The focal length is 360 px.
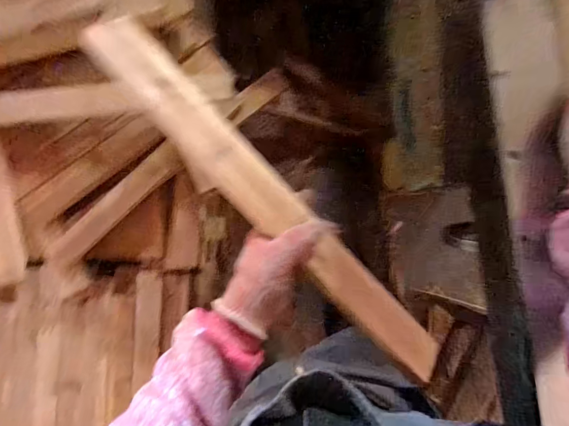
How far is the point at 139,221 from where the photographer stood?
0.74 meters

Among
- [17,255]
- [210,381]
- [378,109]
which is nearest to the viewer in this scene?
[210,381]

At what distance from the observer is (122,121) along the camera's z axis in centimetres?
71.4

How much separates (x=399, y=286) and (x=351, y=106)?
24.15 inches

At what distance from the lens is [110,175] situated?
73.0 cm

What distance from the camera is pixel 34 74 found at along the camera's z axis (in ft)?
2.33

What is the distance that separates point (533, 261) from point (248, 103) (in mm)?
568

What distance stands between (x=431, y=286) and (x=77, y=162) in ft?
3.45

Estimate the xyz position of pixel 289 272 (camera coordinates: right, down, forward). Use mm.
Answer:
(5, 59, 360)

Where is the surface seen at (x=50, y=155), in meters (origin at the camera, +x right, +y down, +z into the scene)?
(-0.450, -0.110, 0.686)

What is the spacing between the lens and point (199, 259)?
2.607 ft

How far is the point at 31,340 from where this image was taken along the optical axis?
2.468 ft

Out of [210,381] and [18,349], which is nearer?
[210,381]

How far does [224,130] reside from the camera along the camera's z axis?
383 mm

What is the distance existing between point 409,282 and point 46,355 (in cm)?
103.6

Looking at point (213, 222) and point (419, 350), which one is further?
point (213, 222)

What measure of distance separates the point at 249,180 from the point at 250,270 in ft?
0.30

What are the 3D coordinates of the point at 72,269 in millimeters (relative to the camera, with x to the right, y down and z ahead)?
(-426, 113, 718)

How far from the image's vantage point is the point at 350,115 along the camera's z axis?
47.32 inches

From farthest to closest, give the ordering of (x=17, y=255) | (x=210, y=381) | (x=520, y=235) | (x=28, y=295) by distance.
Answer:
1. (x=28, y=295)
2. (x=17, y=255)
3. (x=520, y=235)
4. (x=210, y=381)

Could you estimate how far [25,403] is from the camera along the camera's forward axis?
73.8 centimetres

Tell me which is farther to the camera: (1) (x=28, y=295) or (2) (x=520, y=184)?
(1) (x=28, y=295)

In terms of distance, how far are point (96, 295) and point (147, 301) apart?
3.95 inches
